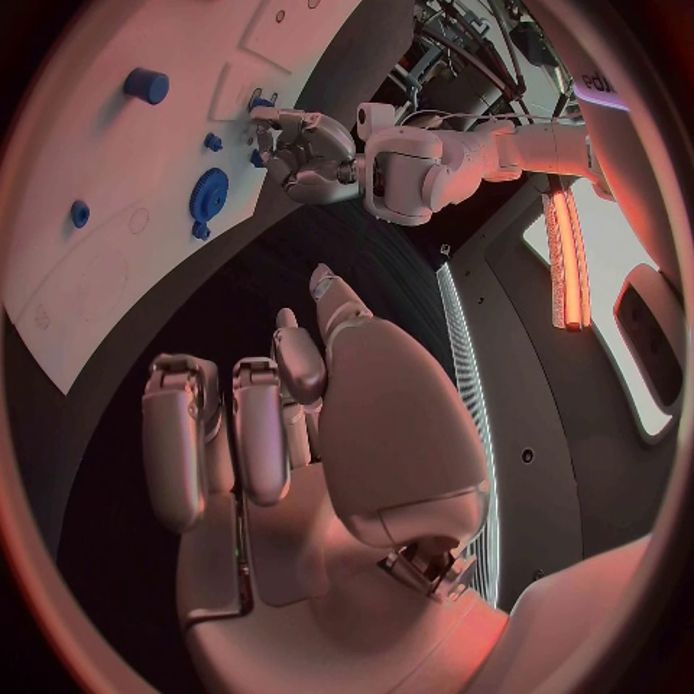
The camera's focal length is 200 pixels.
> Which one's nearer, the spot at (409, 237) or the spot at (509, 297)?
spot at (509, 297)
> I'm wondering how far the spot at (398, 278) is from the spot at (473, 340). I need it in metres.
0.96
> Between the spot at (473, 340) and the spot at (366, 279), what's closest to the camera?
spot at (366, 279)
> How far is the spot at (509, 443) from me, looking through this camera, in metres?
1.04
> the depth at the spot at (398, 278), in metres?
1.76
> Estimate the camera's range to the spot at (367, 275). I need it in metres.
1.38
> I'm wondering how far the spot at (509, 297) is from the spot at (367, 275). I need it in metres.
1.51
